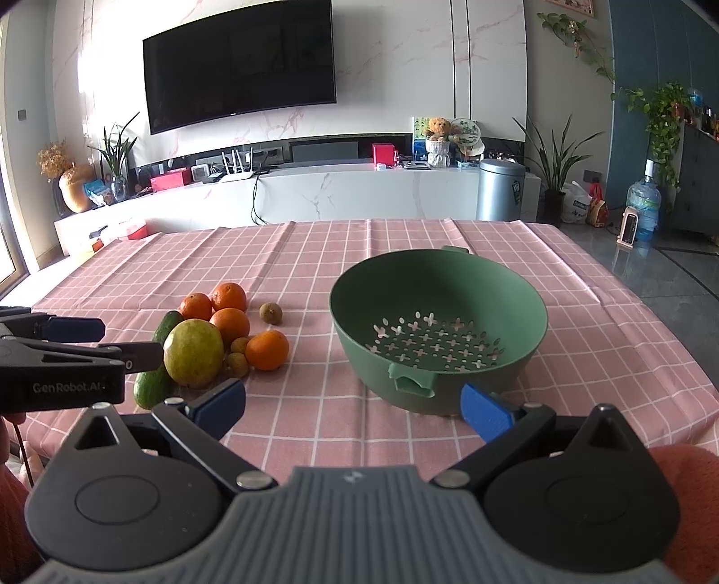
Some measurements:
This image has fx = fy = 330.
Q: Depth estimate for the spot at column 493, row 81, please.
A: I'd estimate 160.1 cm.
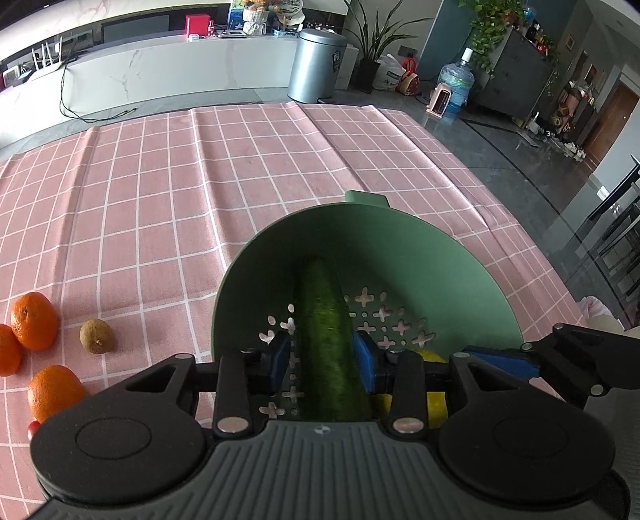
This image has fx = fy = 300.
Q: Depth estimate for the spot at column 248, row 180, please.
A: I'd estimate 32.0 cm.
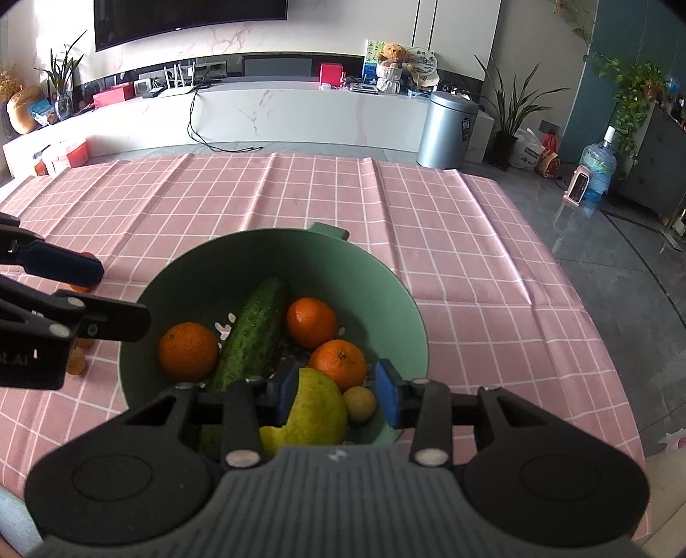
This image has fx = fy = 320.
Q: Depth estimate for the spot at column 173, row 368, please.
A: I'd estimate 19.4 cm.
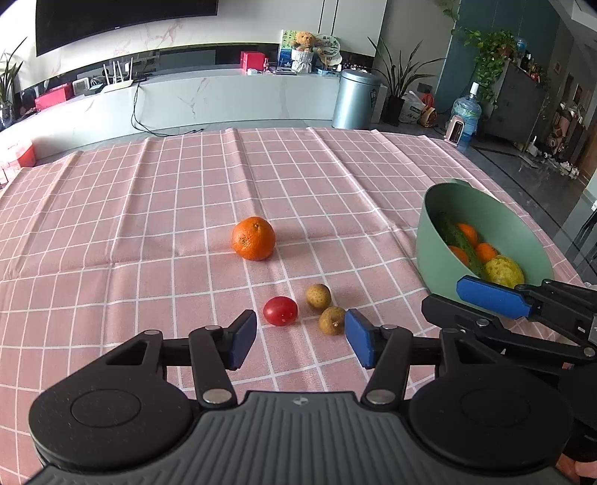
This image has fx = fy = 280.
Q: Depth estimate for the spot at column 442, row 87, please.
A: I'd estimate 205.0 cm.
